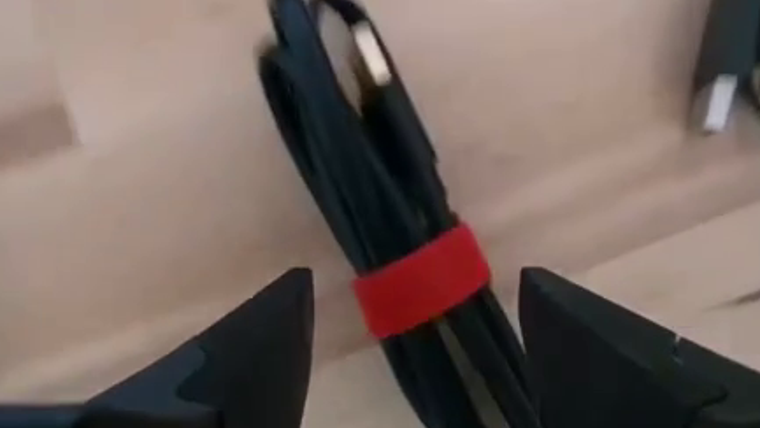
The width across the red strap works out to 1.5 cm.
Lengthwise, the red strap comes in at around 2.9 cm.
